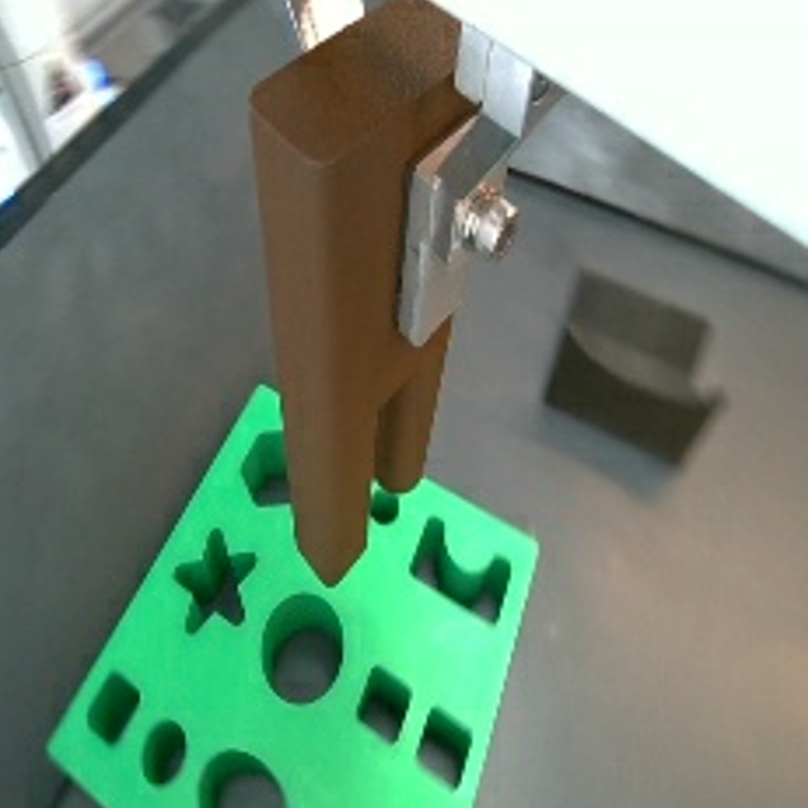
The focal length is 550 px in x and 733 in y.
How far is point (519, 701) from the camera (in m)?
0.374
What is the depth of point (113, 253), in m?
0.404
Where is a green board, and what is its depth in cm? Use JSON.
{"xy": [208, 687], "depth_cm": 33.5}
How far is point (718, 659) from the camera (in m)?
0.383
